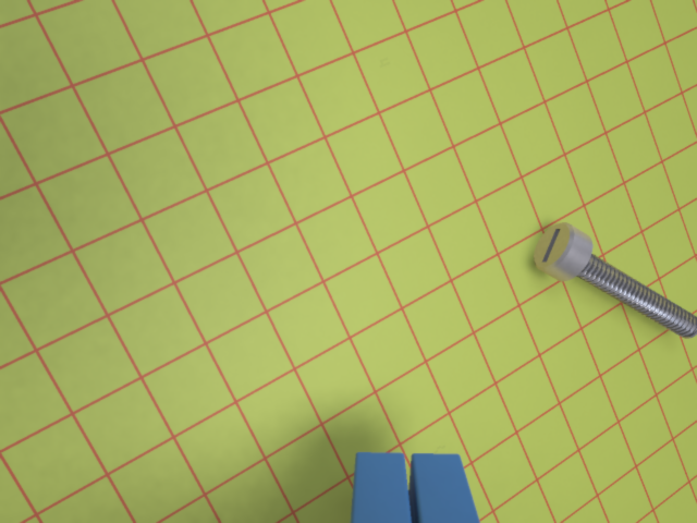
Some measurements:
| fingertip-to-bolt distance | 6 cm |
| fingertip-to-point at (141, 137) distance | 8 cm |
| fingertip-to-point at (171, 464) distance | 4 cm |
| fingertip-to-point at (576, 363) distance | 6 cm |
